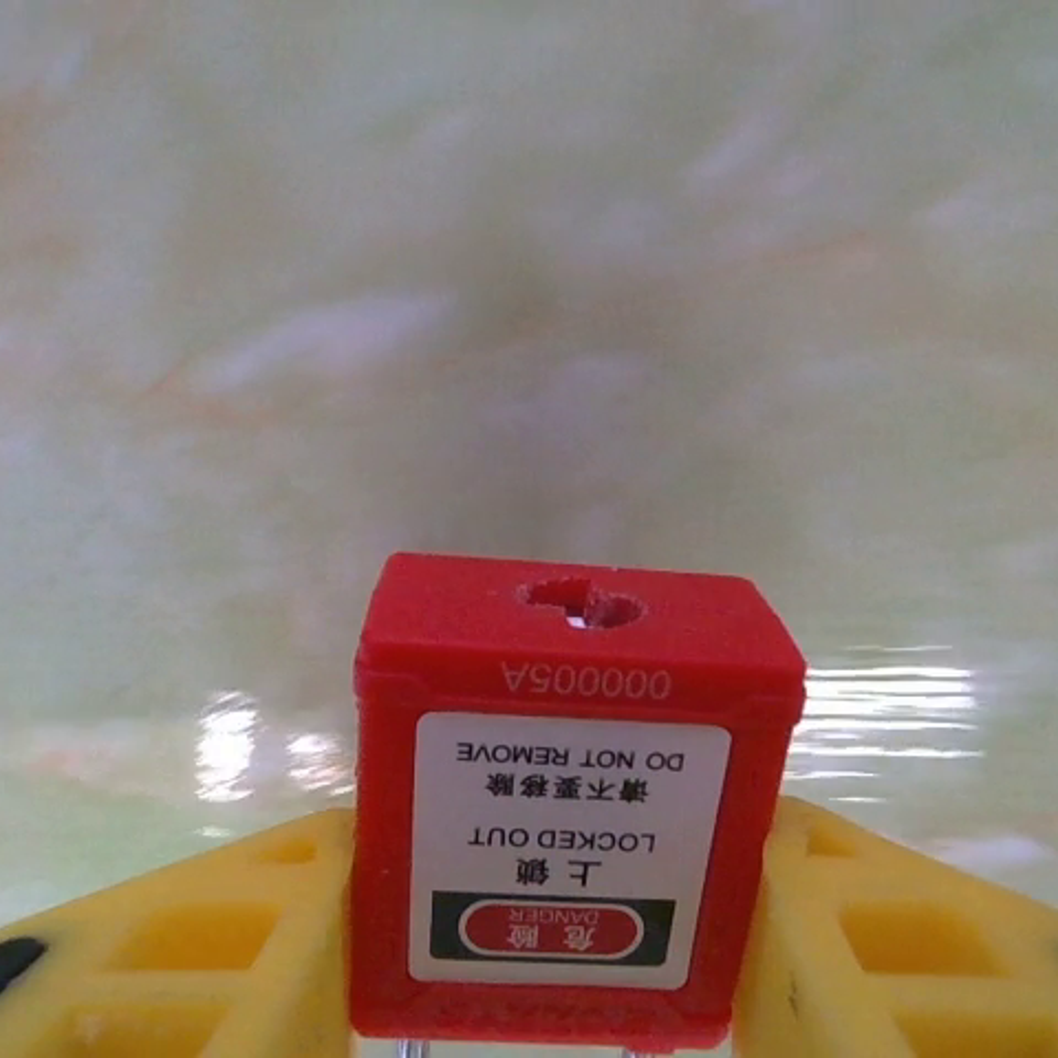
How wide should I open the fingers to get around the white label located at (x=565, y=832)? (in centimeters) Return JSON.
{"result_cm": 2.6}
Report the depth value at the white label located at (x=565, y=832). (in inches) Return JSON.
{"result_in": 3.0}
